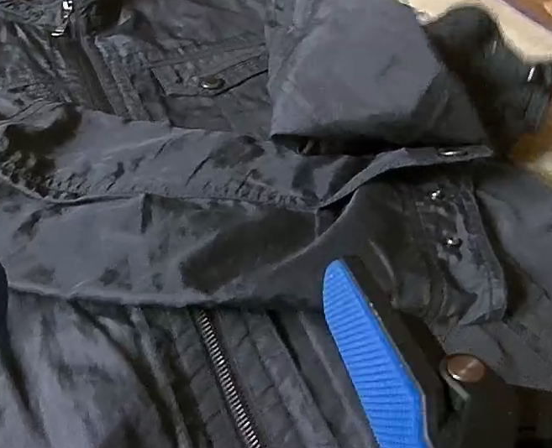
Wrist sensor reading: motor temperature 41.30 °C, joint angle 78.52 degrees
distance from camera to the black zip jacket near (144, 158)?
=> The distance between the camera and the black zip jacket near (144, 158) comes out to 0.316 meters.
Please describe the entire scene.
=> A dark grey or black jacket fills most of the view, with a sleeve lying across its front and metal zips and snaps visible. A black gripper finger with a blue ribbed pad reaches in from the bottom of the image. Small areas of a light brown surface can be seen at the upper right.
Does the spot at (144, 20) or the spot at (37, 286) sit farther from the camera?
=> Depth comparison of the spot at (144, 20) and the spot at (37, 286): the farther is the spot at (144, 20).
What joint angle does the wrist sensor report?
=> 78.52 degrees
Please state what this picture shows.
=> The picture shows a dark jacket with a zip and snap fasteners laid out beneath a gripper finger with a blue ribbed pad.
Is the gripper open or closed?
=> It appears to be open.
